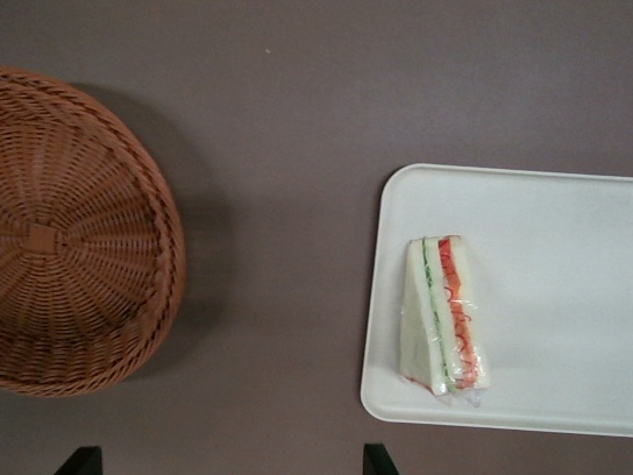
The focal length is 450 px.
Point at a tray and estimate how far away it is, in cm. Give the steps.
Location: (575, 291)
Edges: (512, 428), (529, 172)
Size in the image = √((529 - 512)² + (428 - 172)²) = 257 px
Real size ≈ 26.8 cm
Depth = focal length · real size / size in the image = 450 · 26.8 / 257 = 46.9 cm
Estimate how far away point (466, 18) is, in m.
0.381
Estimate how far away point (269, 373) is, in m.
0.477
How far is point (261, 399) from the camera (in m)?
0.486
